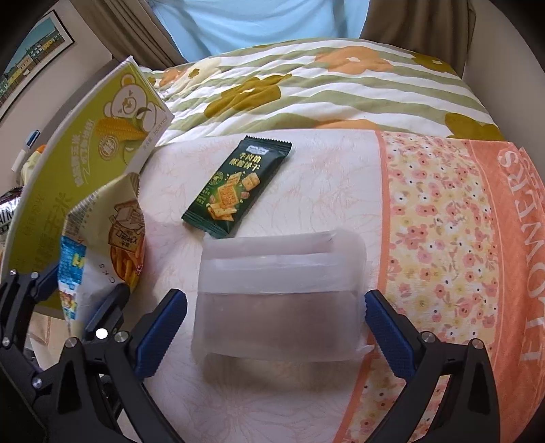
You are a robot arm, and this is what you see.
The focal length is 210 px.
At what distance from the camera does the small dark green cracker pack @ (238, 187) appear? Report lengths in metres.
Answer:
Roughly 0.151 m from the viewpoint.
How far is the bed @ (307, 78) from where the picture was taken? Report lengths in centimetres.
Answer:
Maybe 51.3 cm.
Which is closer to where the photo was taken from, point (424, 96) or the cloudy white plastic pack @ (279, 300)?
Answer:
The cloudy white plastic pack @ (279, 300) is closer to the camera.
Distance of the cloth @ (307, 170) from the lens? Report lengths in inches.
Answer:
It's 6.0 in away.
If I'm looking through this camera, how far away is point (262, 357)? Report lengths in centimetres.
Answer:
9.1 cm, roughly.
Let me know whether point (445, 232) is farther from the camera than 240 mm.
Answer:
Nope.
